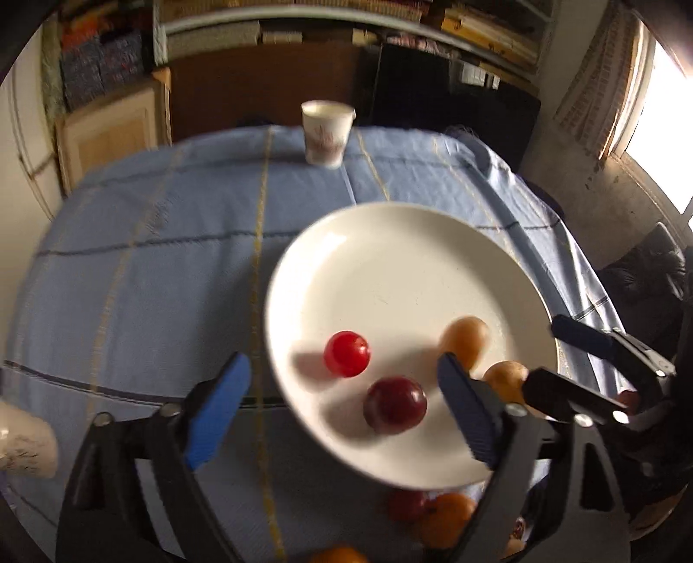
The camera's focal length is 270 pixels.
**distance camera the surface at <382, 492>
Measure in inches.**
5.5 inches

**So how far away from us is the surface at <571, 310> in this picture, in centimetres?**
25.5 centimetres

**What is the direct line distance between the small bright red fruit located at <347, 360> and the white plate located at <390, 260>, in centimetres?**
12.2 centimetres

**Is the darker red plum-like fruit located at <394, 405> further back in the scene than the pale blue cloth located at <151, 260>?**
No

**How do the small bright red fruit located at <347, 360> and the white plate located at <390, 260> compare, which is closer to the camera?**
The small bright red fruit

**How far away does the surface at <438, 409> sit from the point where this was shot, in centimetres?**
17.4 centimetres

